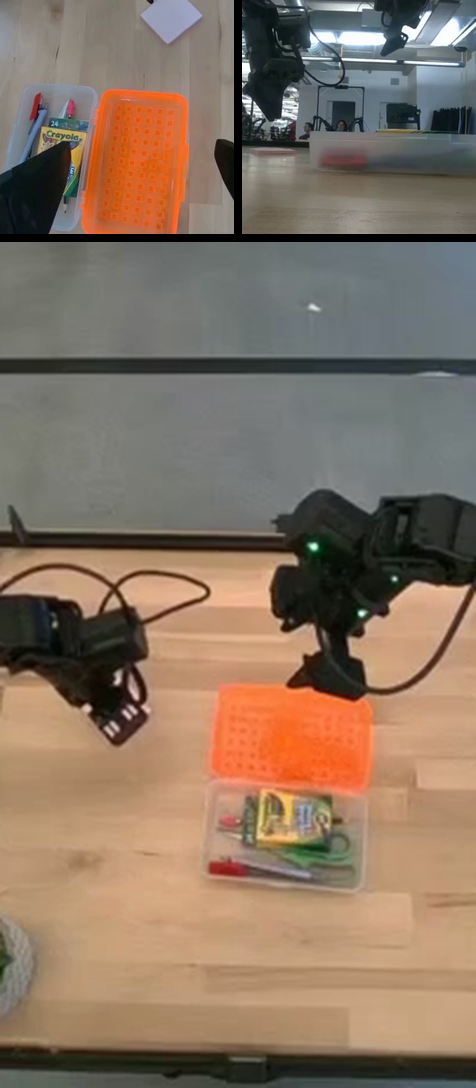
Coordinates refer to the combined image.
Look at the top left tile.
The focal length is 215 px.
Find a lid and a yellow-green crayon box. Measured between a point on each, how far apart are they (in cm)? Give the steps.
Lid: at (139, 160), depth ≈ 33.4 cm
Yellow-green crayon box: at (76, 144), depth ≈ 32.3 cm
Difference in the image plane ≈ 9.9 cm
Depth difference = 33.4 - 32.3 = 1.1 cm
Total distance = sqrt(difference in the image plane^2 + depth difference^2) = sqrt(9.9^2 + 1.1^2) = 10.0 cm
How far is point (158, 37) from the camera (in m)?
0.368
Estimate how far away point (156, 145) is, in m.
0.333
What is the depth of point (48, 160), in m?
0.084
